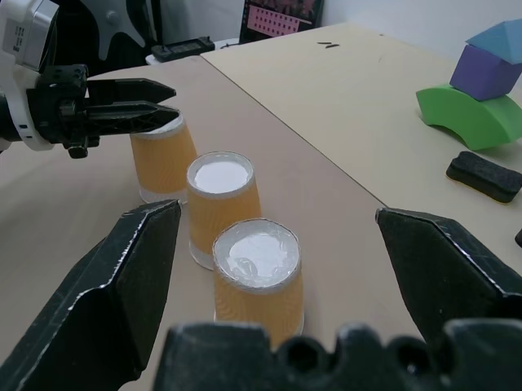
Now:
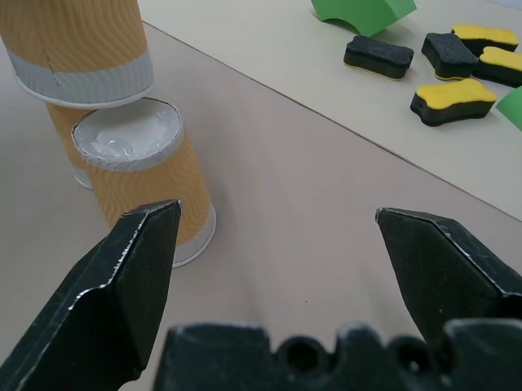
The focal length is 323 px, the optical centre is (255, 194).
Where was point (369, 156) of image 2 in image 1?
hidden
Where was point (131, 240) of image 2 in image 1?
on the gripper
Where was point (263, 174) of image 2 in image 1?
[354, 283]
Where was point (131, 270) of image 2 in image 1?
on the gripper
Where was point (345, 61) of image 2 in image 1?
[447, 174]
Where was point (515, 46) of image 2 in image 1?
out of view
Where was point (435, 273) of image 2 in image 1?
on the gripper
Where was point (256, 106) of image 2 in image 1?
[354, 207]
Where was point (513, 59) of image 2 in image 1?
out of view
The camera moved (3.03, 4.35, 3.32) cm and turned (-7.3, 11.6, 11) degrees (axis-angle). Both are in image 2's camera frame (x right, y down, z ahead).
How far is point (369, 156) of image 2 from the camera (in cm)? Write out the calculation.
Same point in image 1: hidden, so can't triangulate
Estimated depth ≈ 26.9 cm
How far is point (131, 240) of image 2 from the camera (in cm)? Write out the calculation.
Same point in image 1: it moves with the camera, so can't triangulate
Estimated depth ≈ 6.7 cm
